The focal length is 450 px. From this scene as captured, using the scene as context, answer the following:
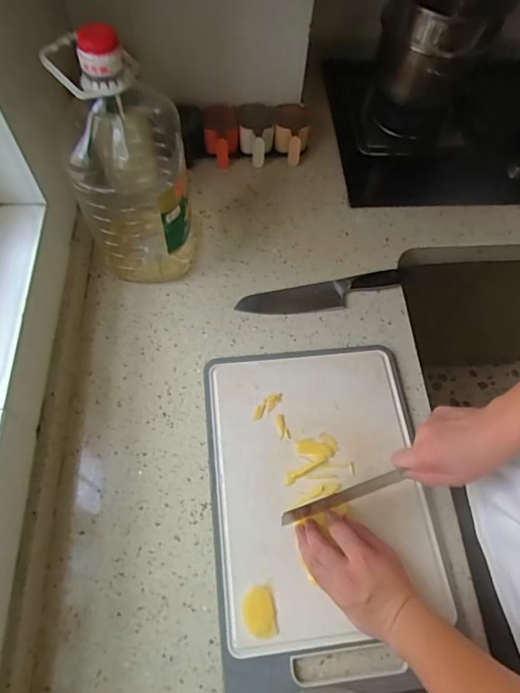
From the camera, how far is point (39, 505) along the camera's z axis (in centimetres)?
53.9

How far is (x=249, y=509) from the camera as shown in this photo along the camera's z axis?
581 millimetres

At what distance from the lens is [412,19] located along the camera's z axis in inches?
28.75

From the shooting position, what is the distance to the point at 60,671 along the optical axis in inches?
20.02

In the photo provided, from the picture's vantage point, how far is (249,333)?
70.9 cm

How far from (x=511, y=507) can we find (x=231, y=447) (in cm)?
34.0

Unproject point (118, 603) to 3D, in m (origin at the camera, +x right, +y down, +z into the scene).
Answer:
(-0.169, 0.306, 0.539)

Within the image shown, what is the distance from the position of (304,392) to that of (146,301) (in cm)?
29.3

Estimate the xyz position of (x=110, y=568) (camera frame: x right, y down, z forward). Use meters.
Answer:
(-0.183, 0.273, 0.556)

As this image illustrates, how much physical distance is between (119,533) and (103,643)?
0.117 meters

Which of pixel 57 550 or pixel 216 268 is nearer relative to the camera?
pixel 57 550

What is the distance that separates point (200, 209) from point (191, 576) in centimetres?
59.5

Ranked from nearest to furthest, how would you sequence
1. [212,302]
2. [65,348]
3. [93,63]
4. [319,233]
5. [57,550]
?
[93,63] < [57,550] < [65,348] < [212,302] < [319,233]

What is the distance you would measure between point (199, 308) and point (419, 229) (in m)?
0.429

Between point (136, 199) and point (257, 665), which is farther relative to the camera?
point (136, 199)

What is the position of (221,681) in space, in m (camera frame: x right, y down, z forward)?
(-0.043, 0.378, 0.510)

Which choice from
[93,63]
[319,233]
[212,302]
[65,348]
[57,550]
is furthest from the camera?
[319,233]

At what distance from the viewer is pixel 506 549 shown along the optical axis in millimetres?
501

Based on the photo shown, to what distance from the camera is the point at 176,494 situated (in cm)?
59.8

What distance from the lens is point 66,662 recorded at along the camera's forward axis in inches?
20.16

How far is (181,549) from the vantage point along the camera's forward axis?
570 millimetres

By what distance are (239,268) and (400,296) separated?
0.895ft

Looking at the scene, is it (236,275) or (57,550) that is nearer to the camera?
(57,550)
